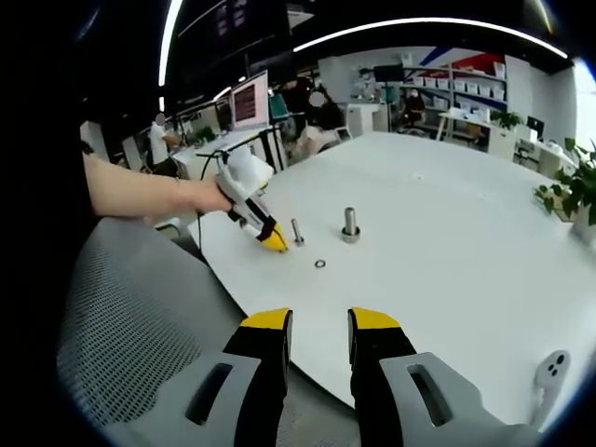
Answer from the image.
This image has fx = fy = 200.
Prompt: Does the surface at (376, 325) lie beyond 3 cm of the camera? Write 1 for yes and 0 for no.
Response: 1

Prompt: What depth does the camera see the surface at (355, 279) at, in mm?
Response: approximately 311 mm

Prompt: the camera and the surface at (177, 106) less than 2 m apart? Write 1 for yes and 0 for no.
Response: 0

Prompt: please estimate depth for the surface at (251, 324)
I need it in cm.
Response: approximately 8.7 cm

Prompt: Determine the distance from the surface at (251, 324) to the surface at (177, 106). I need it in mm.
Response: approximately 5397 mm

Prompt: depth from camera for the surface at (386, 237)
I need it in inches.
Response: approximately 14.9 in

